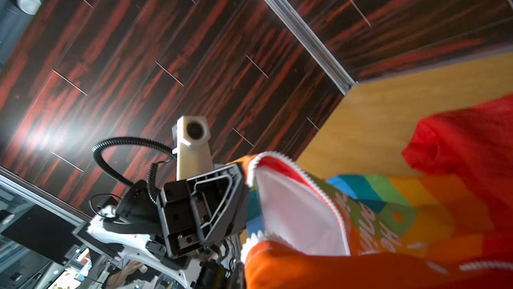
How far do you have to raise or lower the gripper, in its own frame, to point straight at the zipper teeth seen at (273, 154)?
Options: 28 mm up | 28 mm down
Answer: 28 mm up
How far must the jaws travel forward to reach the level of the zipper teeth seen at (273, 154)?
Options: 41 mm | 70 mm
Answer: 70 mm
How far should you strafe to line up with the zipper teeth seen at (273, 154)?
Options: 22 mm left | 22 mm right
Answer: 22 mm right
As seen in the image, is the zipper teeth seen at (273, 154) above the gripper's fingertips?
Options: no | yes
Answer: yes
